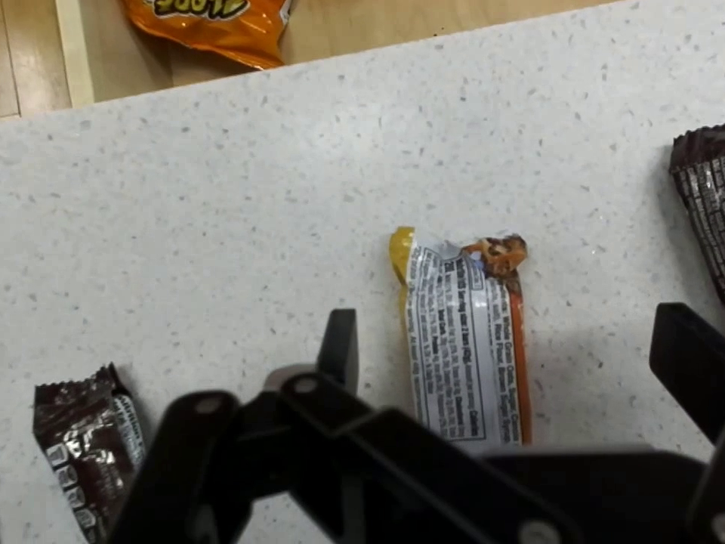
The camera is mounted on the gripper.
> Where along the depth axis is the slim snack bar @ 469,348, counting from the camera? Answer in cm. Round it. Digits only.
20
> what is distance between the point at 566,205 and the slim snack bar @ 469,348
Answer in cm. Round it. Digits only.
6
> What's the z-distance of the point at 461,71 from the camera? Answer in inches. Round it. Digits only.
8
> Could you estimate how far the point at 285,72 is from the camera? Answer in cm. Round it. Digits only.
22
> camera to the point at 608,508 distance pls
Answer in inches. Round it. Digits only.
3
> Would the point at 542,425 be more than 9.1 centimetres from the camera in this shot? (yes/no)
yes
